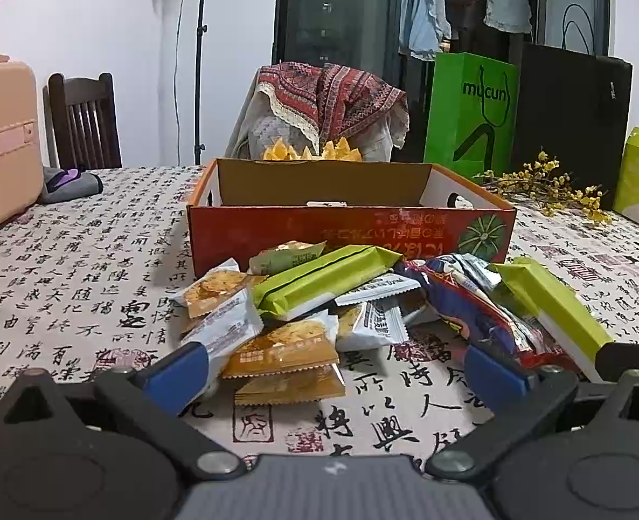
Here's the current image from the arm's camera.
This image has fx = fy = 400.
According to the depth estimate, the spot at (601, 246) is 504 millimetres from the camera.
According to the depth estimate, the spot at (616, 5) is 1865 millimetres from the camera.
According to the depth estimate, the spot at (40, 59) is 701 millimetres from the camera.
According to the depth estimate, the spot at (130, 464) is 55 millimetres from the camera.
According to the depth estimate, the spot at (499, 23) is 2588 millimetres from the camera.
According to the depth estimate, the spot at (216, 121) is 1839 millimetres from the camera.
